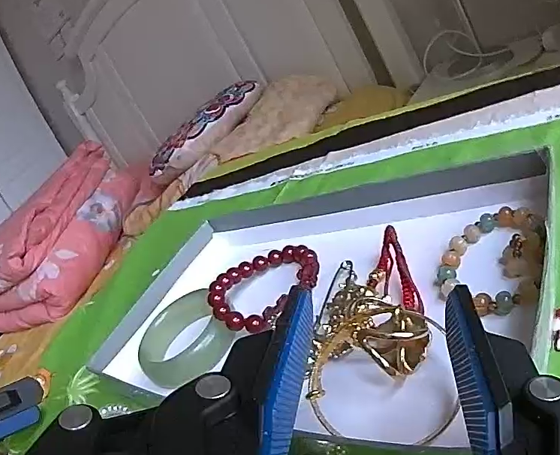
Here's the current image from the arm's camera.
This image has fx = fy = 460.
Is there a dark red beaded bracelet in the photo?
Yes, a dark red beaded bracelet is present.
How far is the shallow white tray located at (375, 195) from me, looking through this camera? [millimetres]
About 293 millimeters.
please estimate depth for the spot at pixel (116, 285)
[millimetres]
Maybe 475 millimeters.
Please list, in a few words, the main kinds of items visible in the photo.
Bracelets, a bangle, gold-toned jewellery, a shallow box, pillows, bedding, gripper fingers
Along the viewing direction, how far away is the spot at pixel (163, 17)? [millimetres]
Approximately 1337 millimeters.
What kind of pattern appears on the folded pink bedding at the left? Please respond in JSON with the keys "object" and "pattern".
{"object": "folded pink bedding", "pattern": "floral"}
